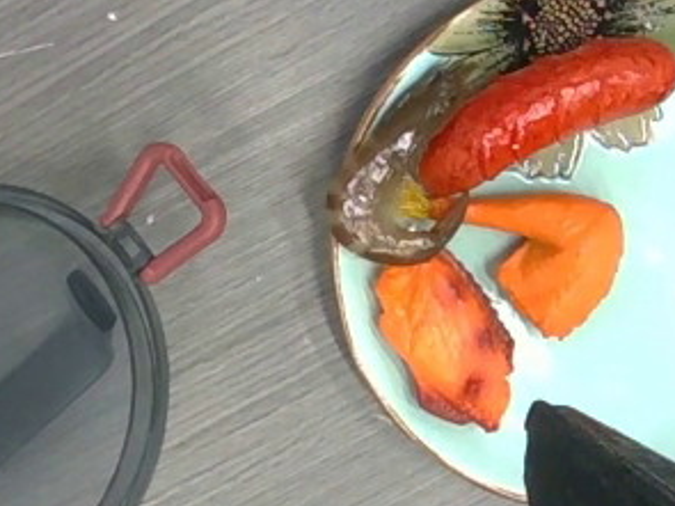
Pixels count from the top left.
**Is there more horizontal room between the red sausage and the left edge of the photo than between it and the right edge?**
yes

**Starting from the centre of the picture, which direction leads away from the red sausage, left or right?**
left

